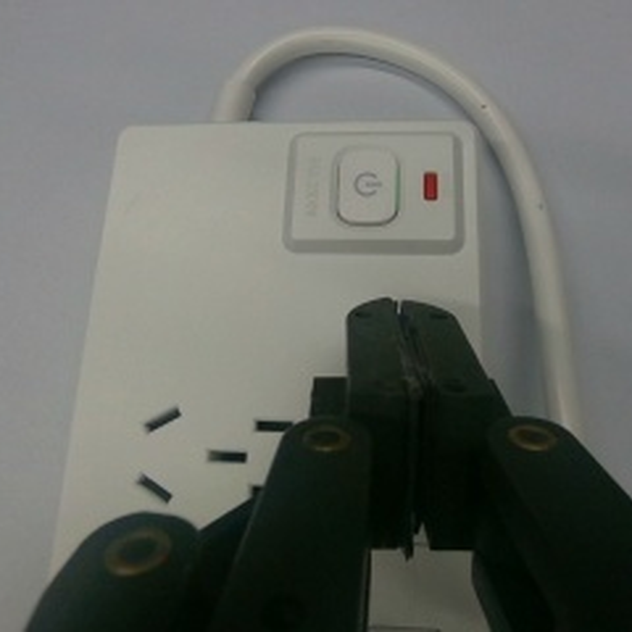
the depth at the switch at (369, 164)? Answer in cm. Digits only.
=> 12.7
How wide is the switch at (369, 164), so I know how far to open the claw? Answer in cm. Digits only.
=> 1.3
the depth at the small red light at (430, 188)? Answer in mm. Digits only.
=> 125
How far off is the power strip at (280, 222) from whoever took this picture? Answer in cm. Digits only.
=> 12.7
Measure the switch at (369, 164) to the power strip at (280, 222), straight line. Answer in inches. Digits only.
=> 0.9
